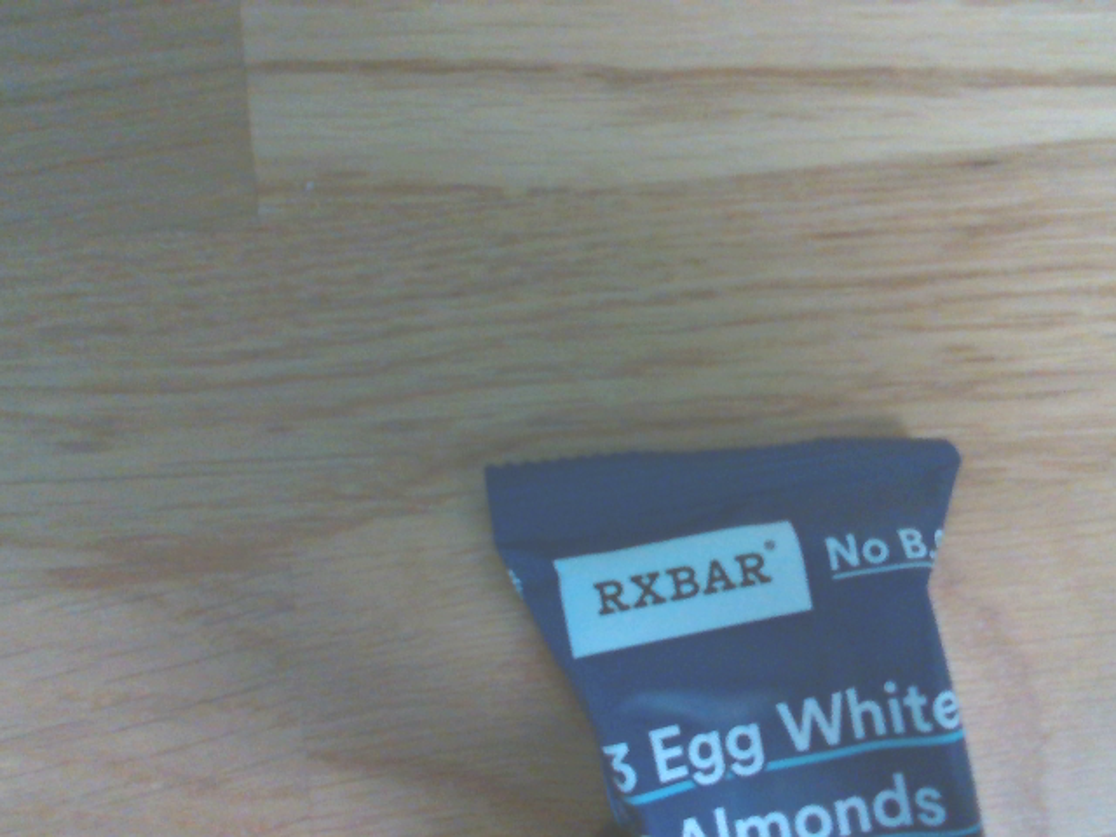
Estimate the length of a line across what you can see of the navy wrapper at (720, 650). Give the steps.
Physical size ≈ 5.2 cm
Endpoints: (557, 661), (939, 636)
Size in pixels = √((939 − 557)² + (661 − 636)²) = 383 px
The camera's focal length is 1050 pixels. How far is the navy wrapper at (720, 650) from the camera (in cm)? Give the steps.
Depth = focal length × physical size ÷ size in pixels = 1050 × 5.2 ÷ 383 = 14.3 cm
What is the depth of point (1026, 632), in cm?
15.7
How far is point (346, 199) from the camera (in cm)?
15.9
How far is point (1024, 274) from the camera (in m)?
0.163
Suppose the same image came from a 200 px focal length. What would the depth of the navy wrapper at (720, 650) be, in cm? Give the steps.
Depth = focal length × physical size ÷ size in pixels = 200 × 5.2 ÷ 383 = 2.7 cm
